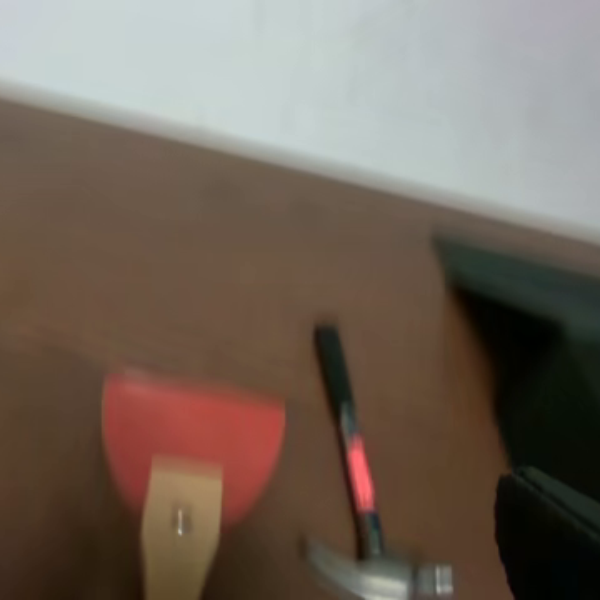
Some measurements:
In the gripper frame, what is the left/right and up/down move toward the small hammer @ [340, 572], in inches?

Right: 1.9 inches, down: 5.8 inches.

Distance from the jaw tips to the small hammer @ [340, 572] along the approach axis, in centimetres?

About 9.6 centimetres.

